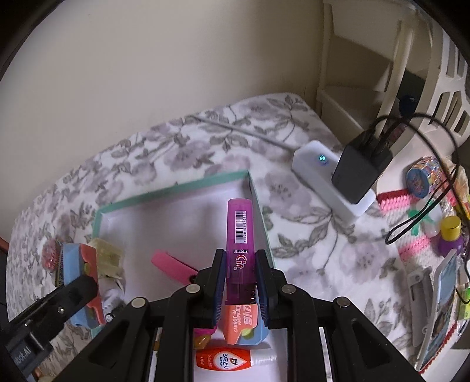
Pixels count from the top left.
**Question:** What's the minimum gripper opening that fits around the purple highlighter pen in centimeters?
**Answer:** 1.9 centimetres

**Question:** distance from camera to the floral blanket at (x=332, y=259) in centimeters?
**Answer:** 17.6 centimetres

